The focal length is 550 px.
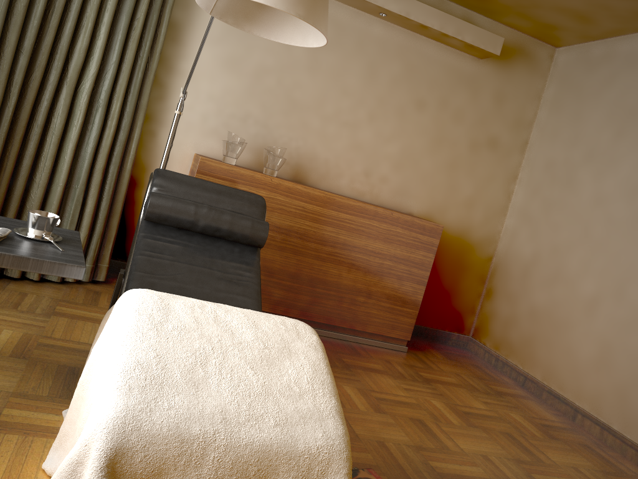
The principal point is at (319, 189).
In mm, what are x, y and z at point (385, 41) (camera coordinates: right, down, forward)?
(471, -1053, 3907)

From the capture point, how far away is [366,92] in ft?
12.8

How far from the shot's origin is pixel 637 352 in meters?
3.03

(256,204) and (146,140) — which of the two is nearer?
(256,204)

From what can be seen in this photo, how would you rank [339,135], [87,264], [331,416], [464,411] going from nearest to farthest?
[331,416], [464,411], [87,264], [339,135]

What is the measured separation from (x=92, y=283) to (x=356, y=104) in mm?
2075

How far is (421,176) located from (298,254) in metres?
1.23

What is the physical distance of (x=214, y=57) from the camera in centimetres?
357

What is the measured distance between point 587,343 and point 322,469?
2.65 meters

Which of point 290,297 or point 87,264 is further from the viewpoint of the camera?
point 290,297

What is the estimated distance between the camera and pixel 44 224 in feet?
5.91

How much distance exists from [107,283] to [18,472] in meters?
1.94

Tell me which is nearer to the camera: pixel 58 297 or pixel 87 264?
pixel 58 297

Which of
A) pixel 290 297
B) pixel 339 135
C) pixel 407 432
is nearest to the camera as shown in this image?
pixel 407 432

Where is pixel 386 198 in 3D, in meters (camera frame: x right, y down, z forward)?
(0.50, 0.06, 4.04)

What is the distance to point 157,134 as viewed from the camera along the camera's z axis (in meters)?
3.52

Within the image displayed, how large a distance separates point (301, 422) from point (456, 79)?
3.27m

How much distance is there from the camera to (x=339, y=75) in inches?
151

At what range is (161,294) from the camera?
1630mm

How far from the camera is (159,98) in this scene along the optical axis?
3502mm

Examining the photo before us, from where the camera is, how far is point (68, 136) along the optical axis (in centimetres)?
293

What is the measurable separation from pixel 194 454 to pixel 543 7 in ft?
11.5

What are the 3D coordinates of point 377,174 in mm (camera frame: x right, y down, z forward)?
(423, -109, 3999)
